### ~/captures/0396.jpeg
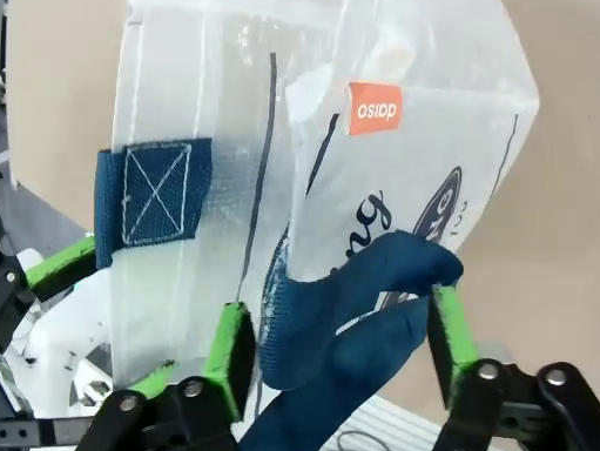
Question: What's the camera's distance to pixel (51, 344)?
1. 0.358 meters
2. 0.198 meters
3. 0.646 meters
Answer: 3.

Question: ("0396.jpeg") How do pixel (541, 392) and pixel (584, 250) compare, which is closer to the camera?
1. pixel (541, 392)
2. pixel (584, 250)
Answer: 1.

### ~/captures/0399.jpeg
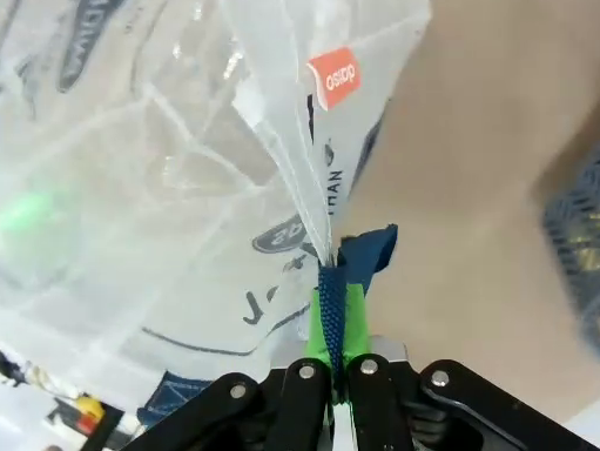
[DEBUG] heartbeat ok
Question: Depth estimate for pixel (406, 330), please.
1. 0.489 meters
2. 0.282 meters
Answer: 1.

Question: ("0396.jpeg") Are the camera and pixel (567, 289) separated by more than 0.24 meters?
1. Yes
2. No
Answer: 1.

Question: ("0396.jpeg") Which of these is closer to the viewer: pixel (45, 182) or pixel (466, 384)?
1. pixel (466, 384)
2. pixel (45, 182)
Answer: 1.

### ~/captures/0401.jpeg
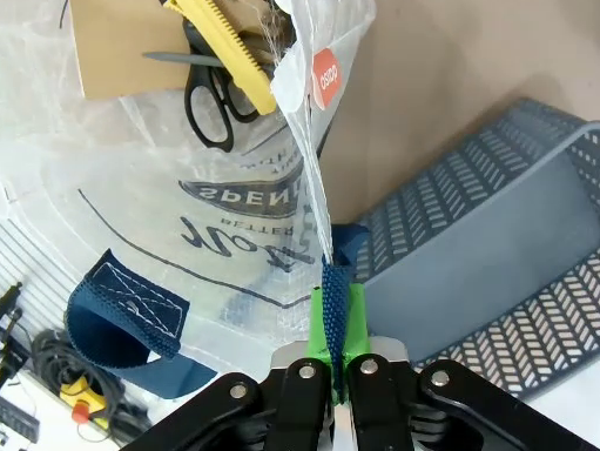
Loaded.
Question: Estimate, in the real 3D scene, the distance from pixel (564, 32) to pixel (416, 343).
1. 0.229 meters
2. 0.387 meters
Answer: 2.

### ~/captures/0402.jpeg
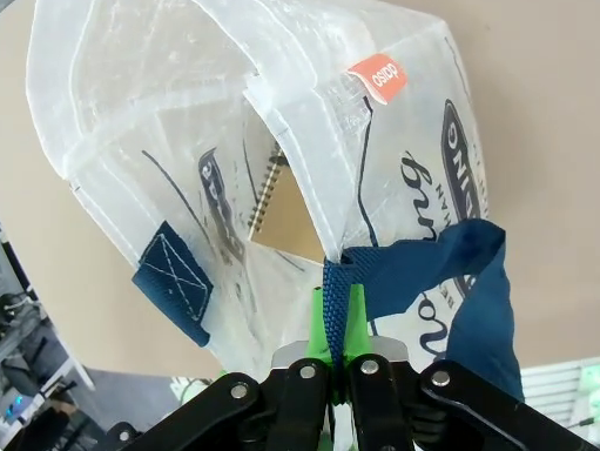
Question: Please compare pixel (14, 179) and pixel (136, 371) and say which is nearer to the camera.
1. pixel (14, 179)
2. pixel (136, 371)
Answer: 1.

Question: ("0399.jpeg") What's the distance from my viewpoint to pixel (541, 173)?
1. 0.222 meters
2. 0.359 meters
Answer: 2.

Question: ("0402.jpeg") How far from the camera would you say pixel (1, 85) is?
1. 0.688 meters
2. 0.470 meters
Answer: 2.

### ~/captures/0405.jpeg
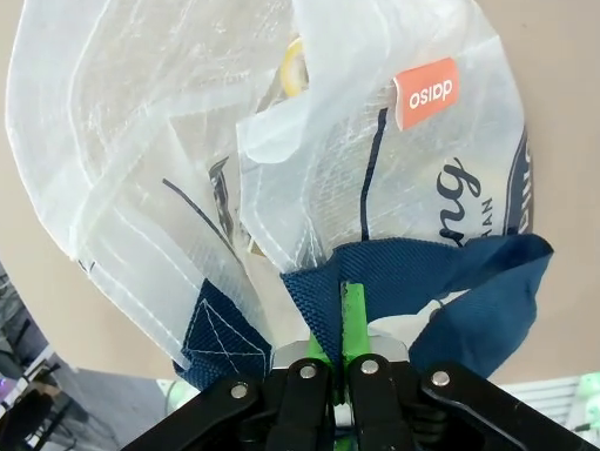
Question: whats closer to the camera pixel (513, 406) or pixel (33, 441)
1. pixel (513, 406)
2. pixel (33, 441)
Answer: 1.

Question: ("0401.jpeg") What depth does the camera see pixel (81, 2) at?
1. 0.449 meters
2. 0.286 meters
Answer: 2.

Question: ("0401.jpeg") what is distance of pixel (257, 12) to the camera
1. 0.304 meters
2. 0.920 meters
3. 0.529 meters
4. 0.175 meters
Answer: 1.

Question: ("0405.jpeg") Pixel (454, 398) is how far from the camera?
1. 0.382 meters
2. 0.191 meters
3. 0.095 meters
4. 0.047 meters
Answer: 3.

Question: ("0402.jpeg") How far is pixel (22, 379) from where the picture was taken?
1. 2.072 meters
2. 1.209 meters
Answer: 1.

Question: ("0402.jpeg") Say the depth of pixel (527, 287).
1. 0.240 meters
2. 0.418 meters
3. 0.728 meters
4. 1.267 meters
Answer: 2.

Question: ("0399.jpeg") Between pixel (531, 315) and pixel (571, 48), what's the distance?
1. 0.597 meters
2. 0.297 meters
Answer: 2.

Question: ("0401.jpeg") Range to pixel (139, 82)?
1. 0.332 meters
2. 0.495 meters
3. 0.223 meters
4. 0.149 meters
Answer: 1.

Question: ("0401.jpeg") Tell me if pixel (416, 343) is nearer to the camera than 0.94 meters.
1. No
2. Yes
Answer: 2.

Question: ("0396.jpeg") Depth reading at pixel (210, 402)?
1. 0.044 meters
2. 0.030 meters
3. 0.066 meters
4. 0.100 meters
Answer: 4.

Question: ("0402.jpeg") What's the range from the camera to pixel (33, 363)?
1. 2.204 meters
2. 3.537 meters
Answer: 1.

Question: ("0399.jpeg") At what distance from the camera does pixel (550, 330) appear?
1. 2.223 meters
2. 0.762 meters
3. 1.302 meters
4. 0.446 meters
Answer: 4.

